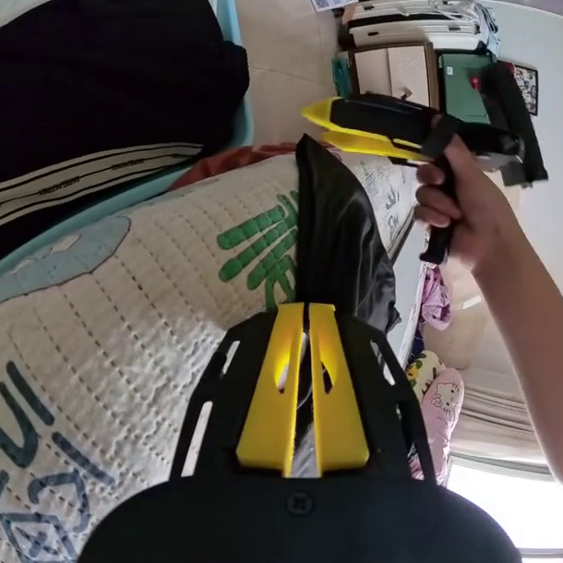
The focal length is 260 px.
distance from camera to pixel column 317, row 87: 38.1 in.
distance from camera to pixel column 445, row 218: 7.5 in.
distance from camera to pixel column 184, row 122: 10.5 in.
